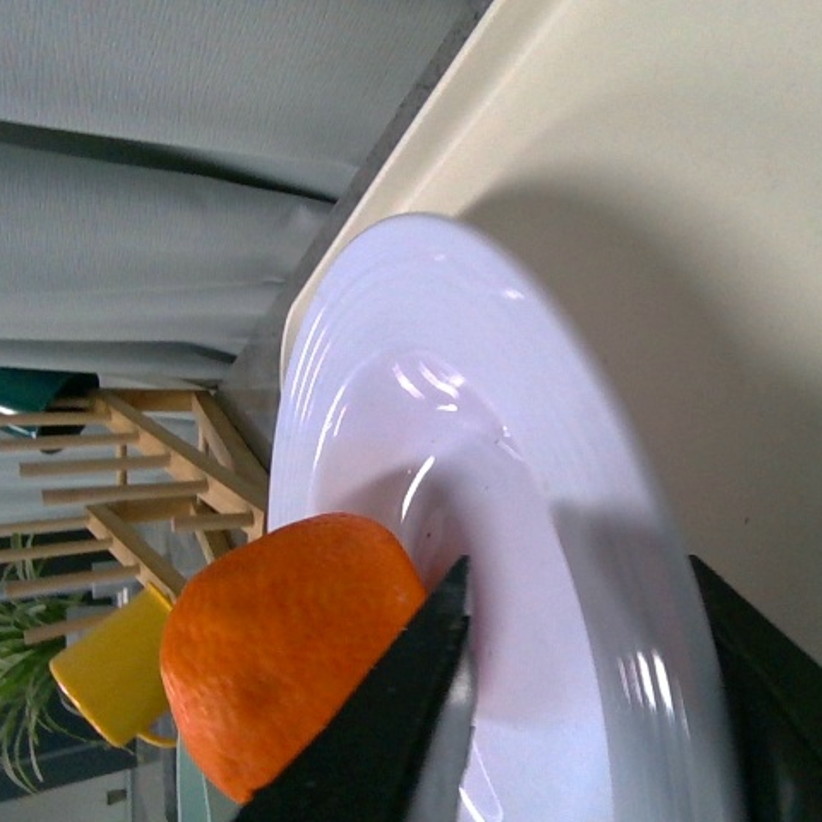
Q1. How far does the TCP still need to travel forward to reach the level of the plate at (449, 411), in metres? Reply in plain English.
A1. Moving straight along its axis, the tool tip reaches the level of the plate at (449, 411) after 0.081 m.

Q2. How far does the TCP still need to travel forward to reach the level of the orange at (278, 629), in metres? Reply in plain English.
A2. Moving straight along its axis, the tool tip reaches the level of the orange at (278, 629) after 0.033 m.

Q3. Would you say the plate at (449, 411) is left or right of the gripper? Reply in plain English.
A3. To reach the plate at (449, 411), the hand has to go left.

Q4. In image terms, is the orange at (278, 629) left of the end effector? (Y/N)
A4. Y.

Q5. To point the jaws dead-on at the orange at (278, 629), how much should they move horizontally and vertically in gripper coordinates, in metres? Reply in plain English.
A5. To center the orange at (278, 629) on the tool axis, the gripper moves 0.059 m to the left and 0.048 m down.

